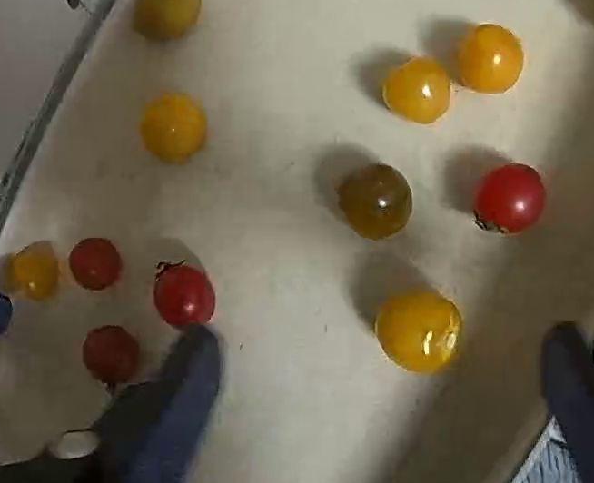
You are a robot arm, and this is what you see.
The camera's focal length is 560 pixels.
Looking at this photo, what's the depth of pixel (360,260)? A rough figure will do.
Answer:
around 18 cm
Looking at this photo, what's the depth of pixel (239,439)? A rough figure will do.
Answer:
around 19 cm
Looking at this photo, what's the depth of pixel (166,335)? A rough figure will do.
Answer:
around 21 cm
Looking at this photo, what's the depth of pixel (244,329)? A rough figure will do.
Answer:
around 19 cm
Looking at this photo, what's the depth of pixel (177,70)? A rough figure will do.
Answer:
around 22 cm
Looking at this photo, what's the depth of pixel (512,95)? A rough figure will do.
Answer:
around 16 cm
